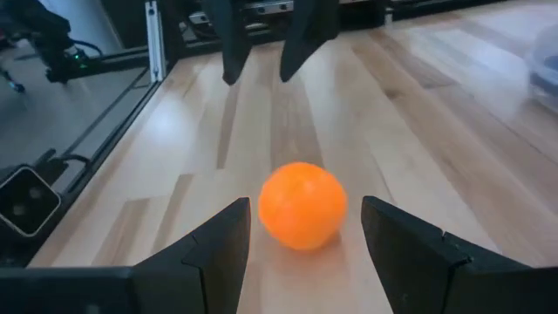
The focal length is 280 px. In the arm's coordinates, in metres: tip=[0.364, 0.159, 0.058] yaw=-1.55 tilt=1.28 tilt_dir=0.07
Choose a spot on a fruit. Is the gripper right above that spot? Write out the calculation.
Fruit: at (302, 205)
Going straight down, the gripper lands at: (318, 299)
Gap right in the picture ≈ -0.003 m
Gap up in the picture ≈ 0.030 m
Picture right, in the arm's axes = (cos(yaw), sin(yaw)) = (cos(-1.55), sin(-1.55)) = (0.021, -1.000)
Picture up, in the arm's axes = (-sin(yaw), cos(yaw)) = (1.000, 0.021)
Move = gap right · picture right + gap up · picture up = -0.003 · (0.021, -1.000) + 0.030 · (1.000, 0.021) = (0.030, 0.004) m
New position = tip + move = (0.364, 0.159) + (0.030, 0.004) = (0.394, 0.163) m
Distance to move = √(0.030² + 0.004²) = 0.030 m
Lined up (within 0.02 m)? 0.030 ≥ 0.02, so no
